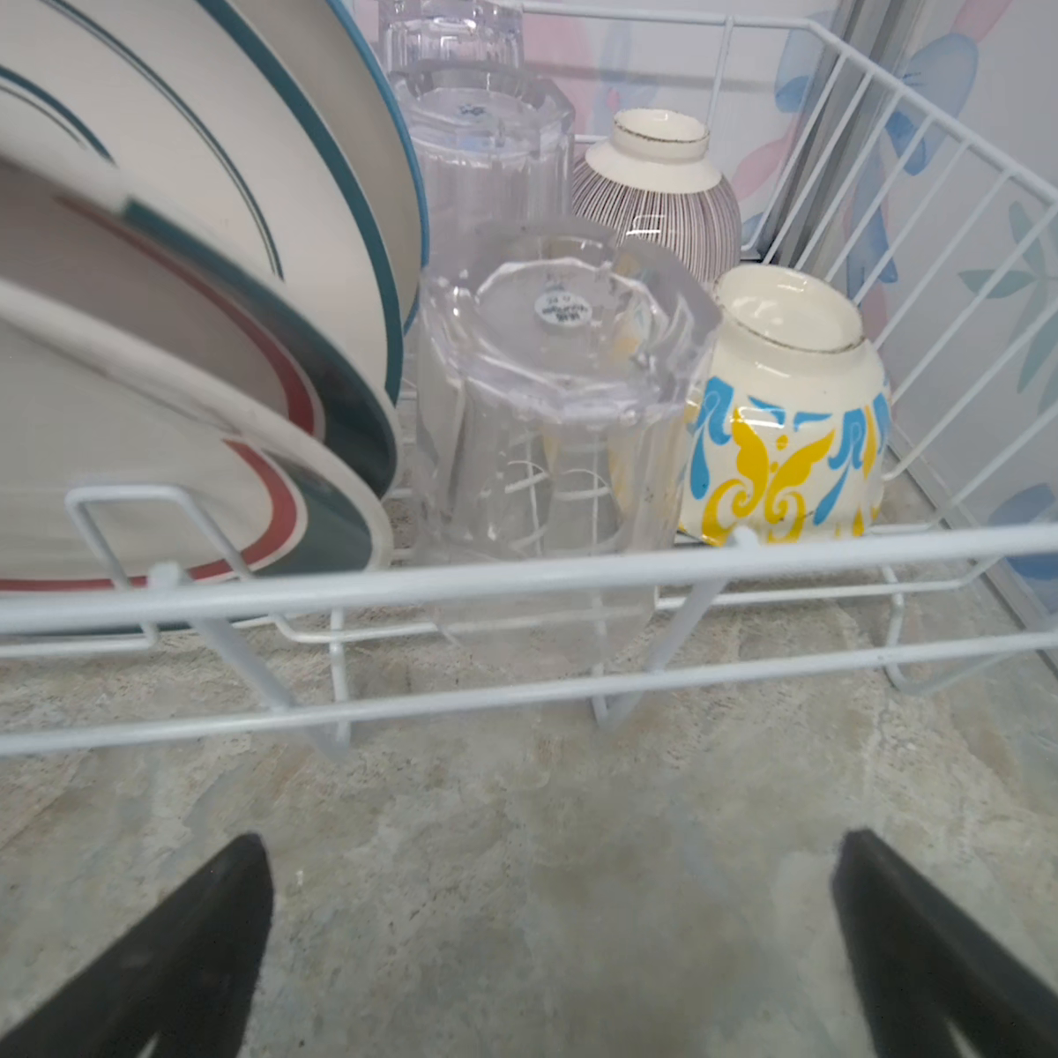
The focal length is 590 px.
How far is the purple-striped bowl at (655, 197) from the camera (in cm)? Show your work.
Actual size ≈ 8.5 cm
Opposite edges: (595, 143), (741, 226)
Size in pixels = √((741 − 595)² + (226 − 143)²) = 168 px
Distance = focal length × actual size / size in pixels = 590 × 8.5 / 168 = 29.9 cm
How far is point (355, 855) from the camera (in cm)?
16.5
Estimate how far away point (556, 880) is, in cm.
16.6
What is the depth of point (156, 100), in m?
0.131
